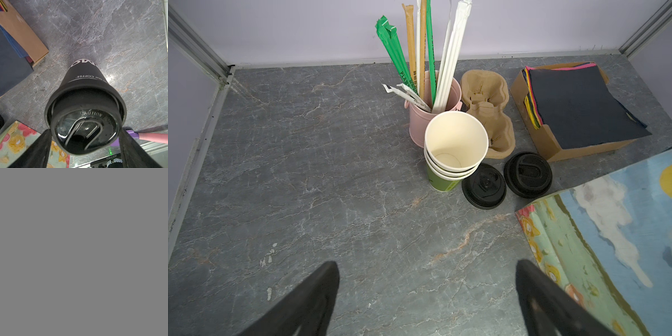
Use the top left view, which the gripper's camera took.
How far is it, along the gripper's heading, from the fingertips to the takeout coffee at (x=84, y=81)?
approximately 0.5 in

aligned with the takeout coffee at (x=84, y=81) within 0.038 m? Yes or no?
no

